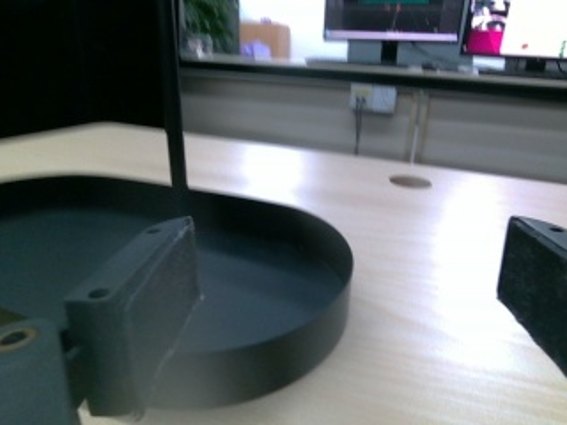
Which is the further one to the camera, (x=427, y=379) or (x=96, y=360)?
(x=427, y=379)

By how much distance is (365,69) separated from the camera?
4.162 feet

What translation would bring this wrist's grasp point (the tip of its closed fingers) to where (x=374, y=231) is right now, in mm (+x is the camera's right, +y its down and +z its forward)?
(58, 9, 205)

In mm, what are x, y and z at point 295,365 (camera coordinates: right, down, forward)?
(5, 66, 165)

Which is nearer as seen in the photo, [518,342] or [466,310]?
[518,342]

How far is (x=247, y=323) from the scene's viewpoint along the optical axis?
0.665 feet

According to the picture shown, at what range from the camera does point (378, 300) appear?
0.746ft

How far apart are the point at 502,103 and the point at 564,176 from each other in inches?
12.51

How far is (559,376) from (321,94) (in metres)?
1.43

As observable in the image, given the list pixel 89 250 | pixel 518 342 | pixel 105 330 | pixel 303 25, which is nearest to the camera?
pixel 105 330

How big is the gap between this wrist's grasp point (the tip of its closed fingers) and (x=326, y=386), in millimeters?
90

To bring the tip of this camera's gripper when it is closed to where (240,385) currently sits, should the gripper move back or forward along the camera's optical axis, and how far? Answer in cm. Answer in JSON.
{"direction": "forward", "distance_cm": 4.4}

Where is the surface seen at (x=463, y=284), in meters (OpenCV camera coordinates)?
(0.118, 0.047, 0.244)

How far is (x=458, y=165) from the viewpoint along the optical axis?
1358 mm

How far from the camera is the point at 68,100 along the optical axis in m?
1.14

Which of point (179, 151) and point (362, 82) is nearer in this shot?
point (179, 151)

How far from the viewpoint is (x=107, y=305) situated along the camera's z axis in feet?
0.21

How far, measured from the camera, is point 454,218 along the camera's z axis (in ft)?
1.14

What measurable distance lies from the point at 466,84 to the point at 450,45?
56.0 centimetres

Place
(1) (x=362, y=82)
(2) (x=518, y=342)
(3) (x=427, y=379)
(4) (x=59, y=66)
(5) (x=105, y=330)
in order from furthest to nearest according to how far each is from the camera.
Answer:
(1) (x=362, y=82) → (4) (x=59, y=66) → (2) (x=518, y=342) → (3) (x=427, y=379) → (5) (x=105, y=330)

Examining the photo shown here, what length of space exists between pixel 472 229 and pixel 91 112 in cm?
119.4

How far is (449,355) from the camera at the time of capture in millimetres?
185

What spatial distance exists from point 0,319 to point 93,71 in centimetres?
119.6

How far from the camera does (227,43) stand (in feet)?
6.20

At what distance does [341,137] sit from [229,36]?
821 mm

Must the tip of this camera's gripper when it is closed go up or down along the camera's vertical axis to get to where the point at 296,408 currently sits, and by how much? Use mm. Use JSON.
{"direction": "down", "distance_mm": 74}

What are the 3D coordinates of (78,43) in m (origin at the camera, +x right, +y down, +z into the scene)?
(-0.577, -0.481, 1.136)
